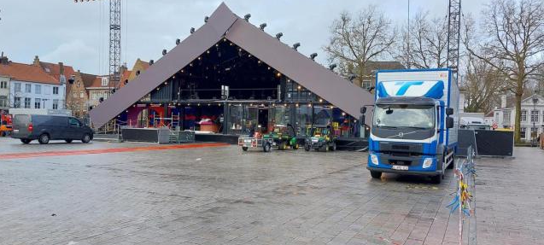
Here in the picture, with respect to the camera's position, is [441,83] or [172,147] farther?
[172,147]

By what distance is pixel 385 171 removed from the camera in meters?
11.7

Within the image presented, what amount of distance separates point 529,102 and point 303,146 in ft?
201

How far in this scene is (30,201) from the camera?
26.5 feet

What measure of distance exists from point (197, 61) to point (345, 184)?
2038cm

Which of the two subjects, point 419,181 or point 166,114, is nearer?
point 419,181

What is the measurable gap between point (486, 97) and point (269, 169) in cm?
4422

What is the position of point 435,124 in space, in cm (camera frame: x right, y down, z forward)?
(444, 5, 1123)

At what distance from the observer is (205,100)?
30.6 m

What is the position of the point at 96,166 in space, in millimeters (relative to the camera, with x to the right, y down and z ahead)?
(-5941, 1471, 13998)

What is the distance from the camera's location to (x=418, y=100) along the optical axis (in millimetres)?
11618

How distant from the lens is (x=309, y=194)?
9.56m

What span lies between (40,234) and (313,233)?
386 centimetres

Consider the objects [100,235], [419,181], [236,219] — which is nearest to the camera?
[100,235]

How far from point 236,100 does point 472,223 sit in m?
23.2

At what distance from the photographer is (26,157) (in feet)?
53.2

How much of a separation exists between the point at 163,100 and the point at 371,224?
2668cm

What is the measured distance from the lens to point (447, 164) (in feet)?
47.0

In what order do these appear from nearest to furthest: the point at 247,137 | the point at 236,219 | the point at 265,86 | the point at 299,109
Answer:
the point at 236,219
the point at 247,137
the point at 299,109
the point at 265,86

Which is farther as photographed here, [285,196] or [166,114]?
[166,114]

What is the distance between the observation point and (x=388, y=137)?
1147cm

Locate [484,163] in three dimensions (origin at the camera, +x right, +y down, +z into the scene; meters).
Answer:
(9.95, 1.92, 19.27)

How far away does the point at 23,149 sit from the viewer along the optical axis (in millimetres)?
19681
